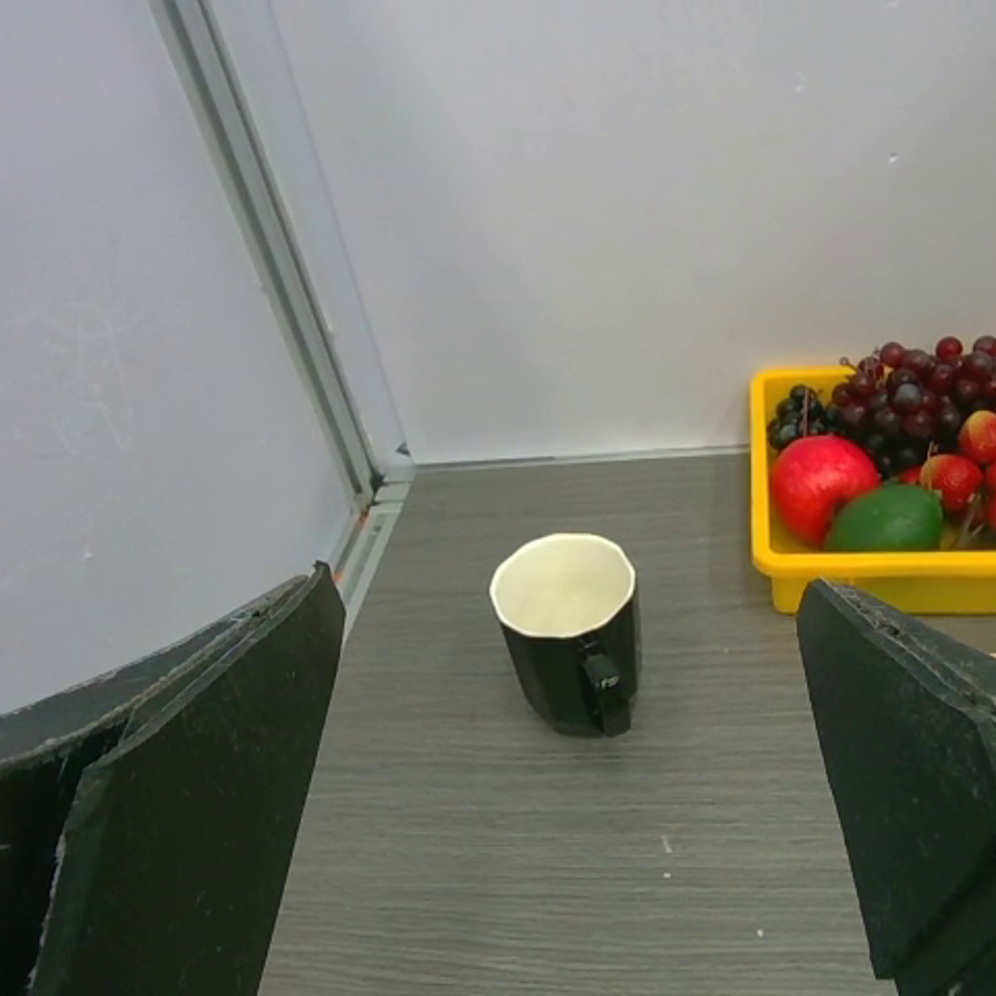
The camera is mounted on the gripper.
Question: Along the approach direction, how far is the black cup past the fingertips, in cm?
Answer: 19.9

Question: lateral delta fingertips to the black cup
In cm, please. Positive means right.
Answer: -1.2

